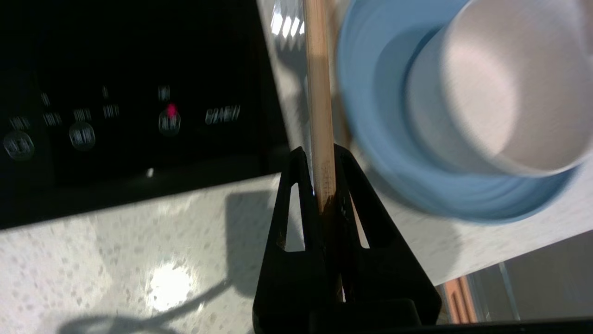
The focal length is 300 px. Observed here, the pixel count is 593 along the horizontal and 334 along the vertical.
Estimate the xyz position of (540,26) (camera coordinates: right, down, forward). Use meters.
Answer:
(0.177, -0.104, 0.211)

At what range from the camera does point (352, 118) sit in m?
0.205

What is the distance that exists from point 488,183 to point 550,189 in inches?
1.63

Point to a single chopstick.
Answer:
(318,92)

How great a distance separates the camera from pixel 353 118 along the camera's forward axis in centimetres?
20.5

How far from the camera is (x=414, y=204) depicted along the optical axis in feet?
0.749

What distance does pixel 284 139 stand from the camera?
217 mm

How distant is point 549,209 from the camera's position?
0.245m

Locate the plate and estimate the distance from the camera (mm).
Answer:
(365,138), 206 mm

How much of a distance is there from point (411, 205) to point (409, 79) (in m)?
0.095

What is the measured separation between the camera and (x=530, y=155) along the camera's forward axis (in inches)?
8.36

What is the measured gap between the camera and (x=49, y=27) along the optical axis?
0.207m

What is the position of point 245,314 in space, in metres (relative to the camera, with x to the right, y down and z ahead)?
(-0.033, 0.097, 0.201)

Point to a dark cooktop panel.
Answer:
(129, 92)

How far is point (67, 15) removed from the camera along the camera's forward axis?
211 mm

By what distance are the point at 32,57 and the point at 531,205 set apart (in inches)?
14.40

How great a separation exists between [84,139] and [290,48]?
6.21 inches
